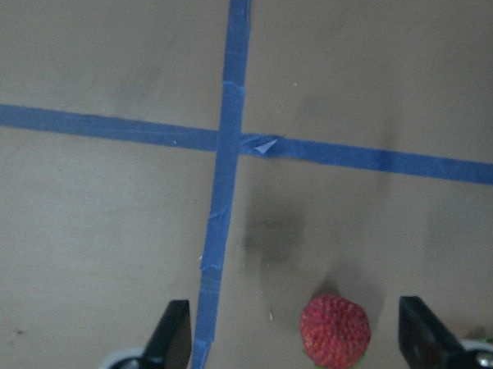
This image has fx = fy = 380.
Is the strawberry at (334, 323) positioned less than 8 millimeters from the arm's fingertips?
No.
